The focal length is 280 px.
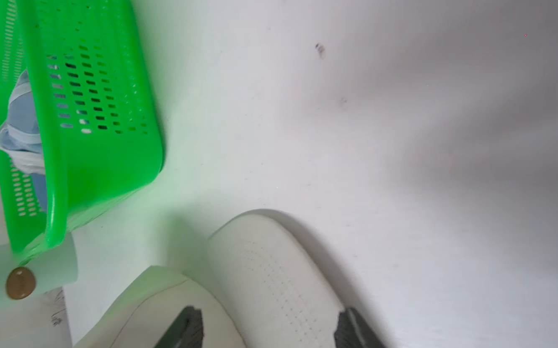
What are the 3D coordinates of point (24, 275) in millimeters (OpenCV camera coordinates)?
(-452, 167, 479)

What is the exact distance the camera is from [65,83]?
0.615ft

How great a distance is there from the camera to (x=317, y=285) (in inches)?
6.44

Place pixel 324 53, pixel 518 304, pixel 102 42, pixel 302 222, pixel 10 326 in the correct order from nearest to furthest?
1. pixel 518 304
2. pixel 324 53
3. pixel 302 222
4. pixel 102 42
5. pixel 10 326

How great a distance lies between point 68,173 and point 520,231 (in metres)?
0.241

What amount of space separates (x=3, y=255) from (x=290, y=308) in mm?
576

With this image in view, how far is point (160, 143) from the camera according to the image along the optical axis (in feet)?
0.835

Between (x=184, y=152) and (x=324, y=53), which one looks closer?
(x=324, y=53)

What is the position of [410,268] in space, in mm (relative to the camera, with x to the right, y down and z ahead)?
(60, 40, 134)

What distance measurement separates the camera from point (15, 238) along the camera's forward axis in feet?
1.304

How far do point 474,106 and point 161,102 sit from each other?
235 mm

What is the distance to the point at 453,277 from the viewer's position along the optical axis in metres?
0.124

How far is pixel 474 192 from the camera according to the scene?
11.5 cm

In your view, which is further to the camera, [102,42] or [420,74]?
[102,42]

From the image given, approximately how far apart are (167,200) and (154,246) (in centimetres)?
6.6

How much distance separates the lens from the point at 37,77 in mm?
169

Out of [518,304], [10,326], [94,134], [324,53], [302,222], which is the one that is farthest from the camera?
[10,326]

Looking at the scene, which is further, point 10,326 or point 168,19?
point 10,326

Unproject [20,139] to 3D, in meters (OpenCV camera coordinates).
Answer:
(-0.330, -0.042, 0.339)

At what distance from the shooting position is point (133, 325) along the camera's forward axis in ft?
0.645

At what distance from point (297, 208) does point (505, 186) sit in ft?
0.316

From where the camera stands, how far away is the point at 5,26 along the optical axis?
300mm

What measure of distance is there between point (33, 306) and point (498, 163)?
0.924 m
